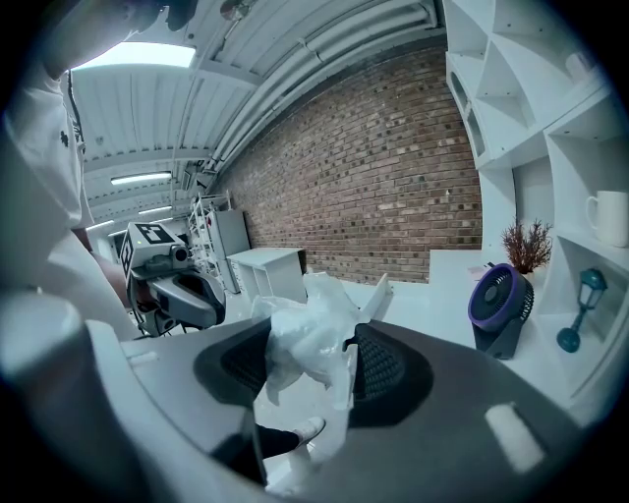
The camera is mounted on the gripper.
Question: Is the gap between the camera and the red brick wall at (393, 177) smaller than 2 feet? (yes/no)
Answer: no

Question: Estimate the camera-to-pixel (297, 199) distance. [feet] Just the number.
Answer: 5.8

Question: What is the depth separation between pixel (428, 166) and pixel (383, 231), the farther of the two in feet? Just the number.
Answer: 1.2

